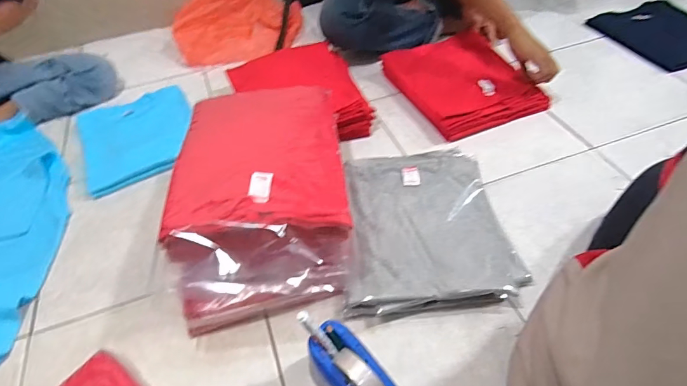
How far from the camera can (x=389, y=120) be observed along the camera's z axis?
108.4cm

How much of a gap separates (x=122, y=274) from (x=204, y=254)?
33.3cm

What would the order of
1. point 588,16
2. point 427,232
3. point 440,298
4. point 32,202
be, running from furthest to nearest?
point 588,16
point 32,202
point 427,232
point 440,298

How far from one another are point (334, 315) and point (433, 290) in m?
0.17

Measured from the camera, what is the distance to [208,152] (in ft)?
2.30

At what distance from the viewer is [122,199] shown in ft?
3.11

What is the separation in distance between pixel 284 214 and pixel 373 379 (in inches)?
9.75

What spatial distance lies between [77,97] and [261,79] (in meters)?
0.51

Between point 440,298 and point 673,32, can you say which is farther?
point 673,32

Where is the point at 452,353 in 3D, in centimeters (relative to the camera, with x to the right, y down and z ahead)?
(17.2, 25.5, 66.7)

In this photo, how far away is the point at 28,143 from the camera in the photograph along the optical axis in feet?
3.49

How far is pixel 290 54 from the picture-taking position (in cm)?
119.4

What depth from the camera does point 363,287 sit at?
2.362 feet

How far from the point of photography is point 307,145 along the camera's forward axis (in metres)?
0.74

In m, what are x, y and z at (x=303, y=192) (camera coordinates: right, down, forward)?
(-0.060, 0.000, 0.626)

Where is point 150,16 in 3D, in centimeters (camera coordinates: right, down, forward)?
(-64.0, -58.5, 139.3)

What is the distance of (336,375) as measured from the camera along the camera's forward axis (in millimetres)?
562

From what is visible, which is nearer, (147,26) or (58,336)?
(58,336)

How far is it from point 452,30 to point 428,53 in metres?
0.19

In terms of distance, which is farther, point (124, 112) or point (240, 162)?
point (124, 112)

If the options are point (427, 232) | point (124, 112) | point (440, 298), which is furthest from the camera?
point (124, 112)

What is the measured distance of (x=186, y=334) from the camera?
712 mm

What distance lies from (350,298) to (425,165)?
1.057 feet
